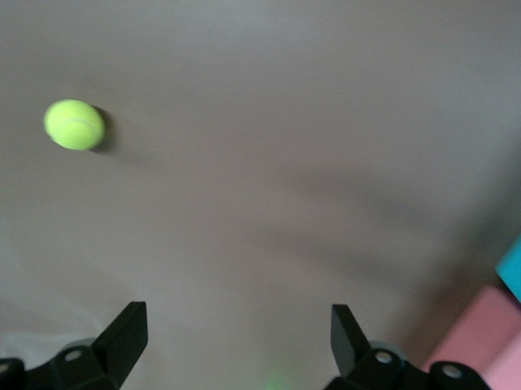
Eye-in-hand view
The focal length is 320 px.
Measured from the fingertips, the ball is 352 mm away.
